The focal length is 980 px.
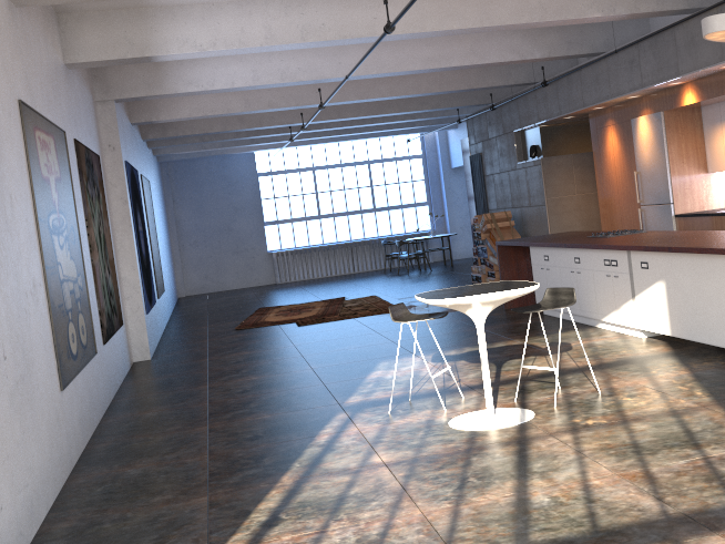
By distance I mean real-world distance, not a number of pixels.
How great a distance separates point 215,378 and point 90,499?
4476 mm

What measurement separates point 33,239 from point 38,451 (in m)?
1.60

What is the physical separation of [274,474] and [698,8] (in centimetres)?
793

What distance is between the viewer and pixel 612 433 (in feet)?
20.2

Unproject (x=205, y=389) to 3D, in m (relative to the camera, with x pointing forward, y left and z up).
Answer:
(10.16, 1.60, -1.20)

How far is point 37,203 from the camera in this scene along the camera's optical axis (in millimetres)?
7301

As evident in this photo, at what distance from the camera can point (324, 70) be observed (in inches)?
528

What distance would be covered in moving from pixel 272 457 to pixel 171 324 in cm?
1187

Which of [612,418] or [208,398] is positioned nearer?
[612,418]

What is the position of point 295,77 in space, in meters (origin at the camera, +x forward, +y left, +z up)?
(13.36, 0.91, 2.65)

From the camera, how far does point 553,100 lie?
50.8 ft

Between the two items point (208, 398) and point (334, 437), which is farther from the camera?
point (208, 398)

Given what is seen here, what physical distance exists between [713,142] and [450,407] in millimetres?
7055

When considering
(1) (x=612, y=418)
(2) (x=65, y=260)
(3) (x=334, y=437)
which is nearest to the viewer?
(1) (x=612, y=418)

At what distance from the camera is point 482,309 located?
22.5 feet

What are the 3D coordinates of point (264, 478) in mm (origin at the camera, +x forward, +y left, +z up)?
(6285, 617, -1306)

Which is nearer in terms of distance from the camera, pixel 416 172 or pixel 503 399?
pixel 503 399

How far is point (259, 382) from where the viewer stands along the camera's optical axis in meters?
10.1

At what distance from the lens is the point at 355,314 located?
1561 centimetres

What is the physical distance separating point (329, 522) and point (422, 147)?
22506mm

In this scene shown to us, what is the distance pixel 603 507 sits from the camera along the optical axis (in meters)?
4.79

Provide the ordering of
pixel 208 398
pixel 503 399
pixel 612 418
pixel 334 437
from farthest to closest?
pixel 208 398
pixel 503 399
pixel 334 437
pixel 612 418

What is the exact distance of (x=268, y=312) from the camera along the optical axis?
17610mm
